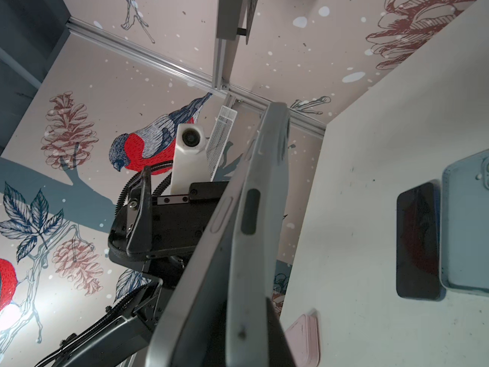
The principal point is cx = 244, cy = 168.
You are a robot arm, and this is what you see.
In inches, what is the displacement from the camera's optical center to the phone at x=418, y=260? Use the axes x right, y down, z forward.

(9.1, 4.7, 13.5)

